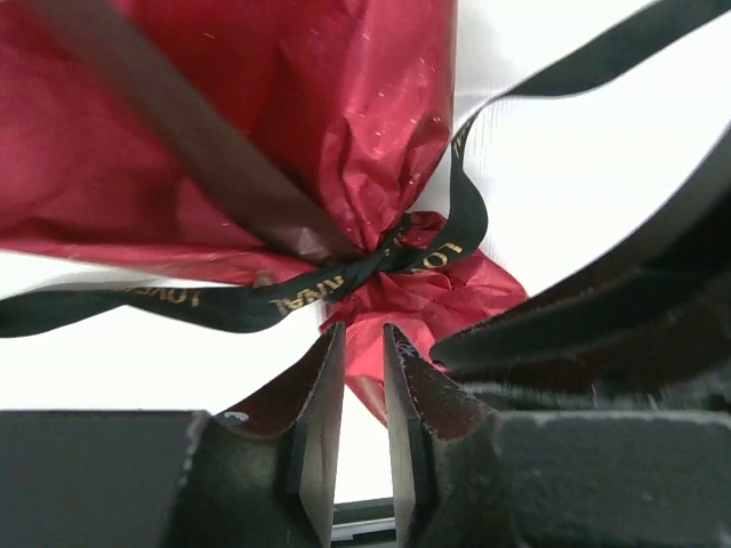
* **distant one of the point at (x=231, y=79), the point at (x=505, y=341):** point at (x=231, y=79)
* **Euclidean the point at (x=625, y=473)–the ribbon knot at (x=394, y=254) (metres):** 0.18
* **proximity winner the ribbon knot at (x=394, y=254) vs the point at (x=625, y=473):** point at (x=625, y=473)
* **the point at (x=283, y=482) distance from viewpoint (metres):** 0.06
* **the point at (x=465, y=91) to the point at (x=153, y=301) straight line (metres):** 0.19
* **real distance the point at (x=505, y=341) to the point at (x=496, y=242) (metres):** 0.13
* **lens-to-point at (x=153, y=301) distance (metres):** 0.24
